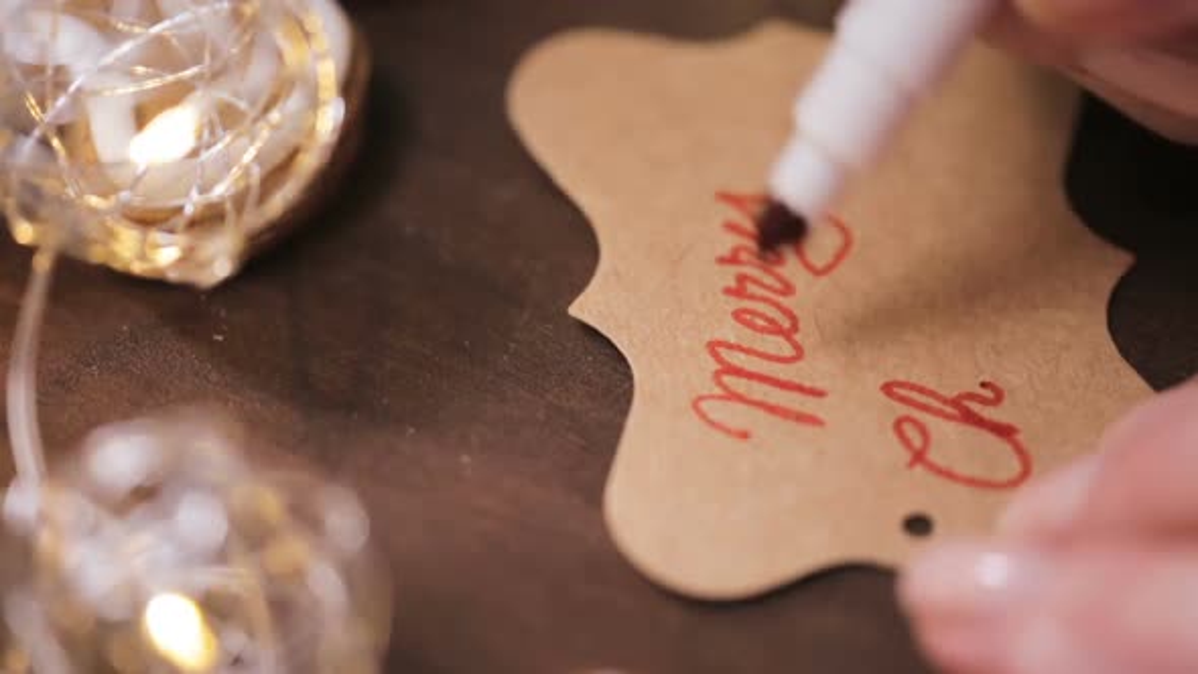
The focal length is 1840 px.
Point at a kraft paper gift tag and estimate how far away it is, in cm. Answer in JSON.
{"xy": [827, 321], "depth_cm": 17.7}
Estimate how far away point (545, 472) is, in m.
0.168
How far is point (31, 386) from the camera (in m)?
0.174
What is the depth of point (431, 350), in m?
0.177
